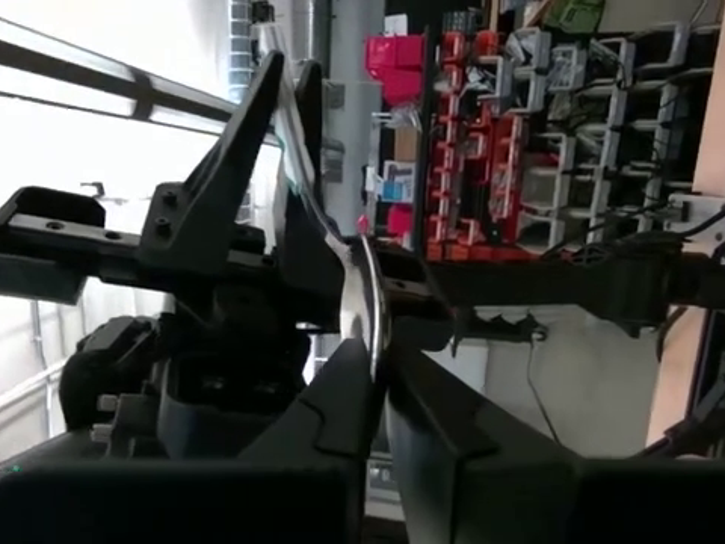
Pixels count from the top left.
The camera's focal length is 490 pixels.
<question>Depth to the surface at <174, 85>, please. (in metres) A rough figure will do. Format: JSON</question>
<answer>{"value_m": 2.2}</answer>
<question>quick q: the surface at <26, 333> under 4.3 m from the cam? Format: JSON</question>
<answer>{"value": true}</answer>
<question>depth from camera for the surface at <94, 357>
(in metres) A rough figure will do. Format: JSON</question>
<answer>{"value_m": 0.2}</answer>
